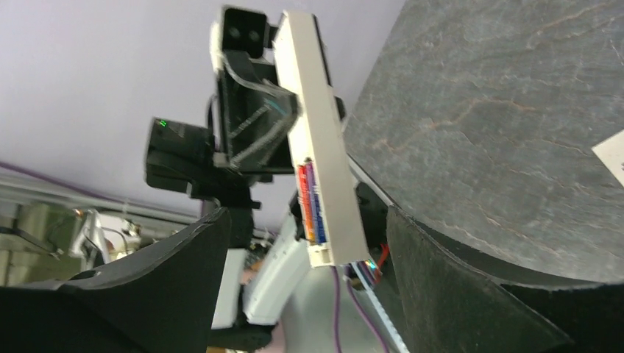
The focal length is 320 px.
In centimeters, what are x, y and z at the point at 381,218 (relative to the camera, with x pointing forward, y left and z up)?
(45.0, -10.1, -5.9)

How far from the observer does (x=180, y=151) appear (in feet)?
0.995

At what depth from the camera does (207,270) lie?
0.377ft

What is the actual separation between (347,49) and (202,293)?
0.622 meters

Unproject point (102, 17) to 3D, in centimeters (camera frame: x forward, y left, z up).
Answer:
(51.3, 33.8, 26.0)

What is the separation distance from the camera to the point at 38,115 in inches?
21.83

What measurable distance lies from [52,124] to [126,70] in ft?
0.554

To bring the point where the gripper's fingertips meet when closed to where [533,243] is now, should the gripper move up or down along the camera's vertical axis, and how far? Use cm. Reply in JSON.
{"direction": "down", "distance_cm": 4.5}

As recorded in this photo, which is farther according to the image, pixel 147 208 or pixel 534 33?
pixel 147 208

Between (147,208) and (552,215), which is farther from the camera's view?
(147,208)

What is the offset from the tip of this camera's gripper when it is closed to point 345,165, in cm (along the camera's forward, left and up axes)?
(2.1, -2.0, 2.3)

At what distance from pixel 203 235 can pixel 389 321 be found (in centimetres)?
37.7

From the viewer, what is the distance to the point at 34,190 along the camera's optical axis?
23.13 inches

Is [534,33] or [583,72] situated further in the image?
[534,33]

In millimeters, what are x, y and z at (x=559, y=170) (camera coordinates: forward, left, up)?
(289, -229, 6)

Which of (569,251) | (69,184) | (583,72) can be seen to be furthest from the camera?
(69,184)

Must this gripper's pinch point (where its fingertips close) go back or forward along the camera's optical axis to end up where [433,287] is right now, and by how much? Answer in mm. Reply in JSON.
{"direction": "back", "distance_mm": 58}

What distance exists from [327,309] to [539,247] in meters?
0.354

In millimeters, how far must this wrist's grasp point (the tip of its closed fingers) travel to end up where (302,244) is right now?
268

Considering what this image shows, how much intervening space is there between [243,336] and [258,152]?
1.237ft

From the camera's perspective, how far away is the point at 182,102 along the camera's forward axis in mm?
609

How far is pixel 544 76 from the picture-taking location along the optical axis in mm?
323

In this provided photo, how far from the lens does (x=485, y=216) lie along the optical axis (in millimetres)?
341

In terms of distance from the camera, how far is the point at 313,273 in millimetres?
619

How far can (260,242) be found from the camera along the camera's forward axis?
2.551 ft

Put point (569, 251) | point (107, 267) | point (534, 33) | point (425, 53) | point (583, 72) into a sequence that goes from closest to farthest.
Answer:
point (107, 267), point (569, 251), point (583, 72), point (534, 33), point (425, 53)

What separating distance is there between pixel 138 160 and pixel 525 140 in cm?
64.9
